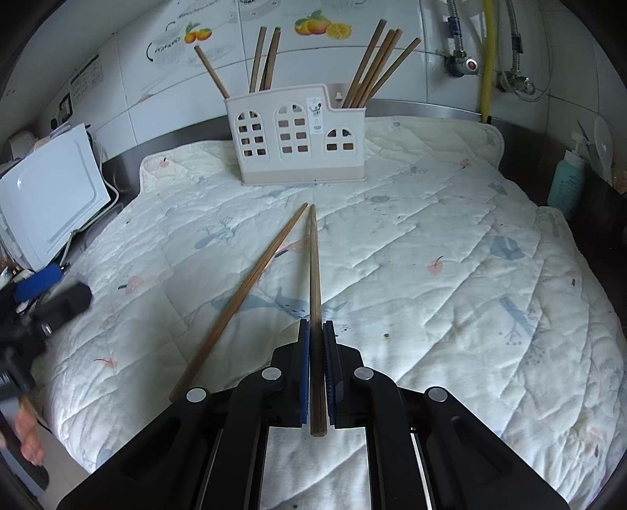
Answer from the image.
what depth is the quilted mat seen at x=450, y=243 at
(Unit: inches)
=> 8 in
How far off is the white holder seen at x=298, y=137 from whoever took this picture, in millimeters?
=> 293 mm
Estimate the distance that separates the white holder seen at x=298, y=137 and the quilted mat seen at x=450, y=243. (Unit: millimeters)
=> 232 mm
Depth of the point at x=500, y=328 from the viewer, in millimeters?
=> 129 mm
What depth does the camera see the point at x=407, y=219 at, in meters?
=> 0.24 m
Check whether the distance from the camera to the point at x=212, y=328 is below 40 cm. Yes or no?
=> yes
